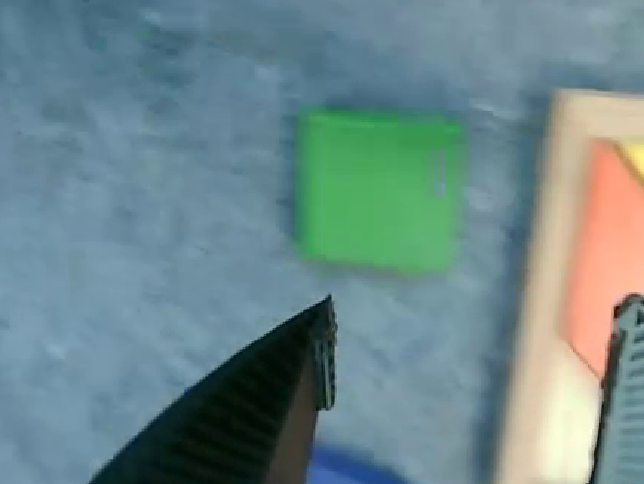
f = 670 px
From where this photo was taken, how far away is pixel [561, 279]? Tell me briefly.
The camera is 6.2 inches from pixel [561, 279].
How far does the camera sit from the wooden tray located at [526, 357]? Tell me briefly.
Around 6.5 inches.
the orange triangle located at [609, 242] further than 2.5 inches from cam
True or false?
True.
What's the straight distance from the orange triangle located at [609, 242] over to the tabletop located at [77, 88]? Tell me briefly.
About 5.0 inches apart.
Estimate the distance from the camera to the green square located at [377, 190]. Use a full sentence.
The camera is 5.9 inches from the green square located at [377, 190].
